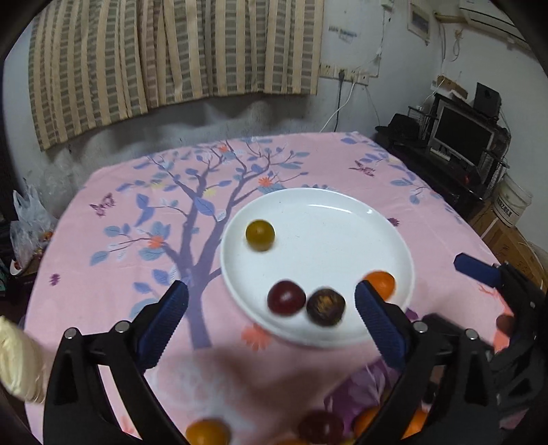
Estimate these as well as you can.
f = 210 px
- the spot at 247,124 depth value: 954 mm
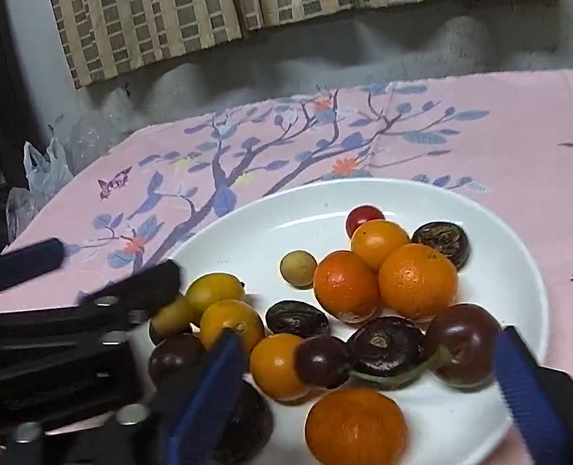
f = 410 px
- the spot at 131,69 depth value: 1084 mm
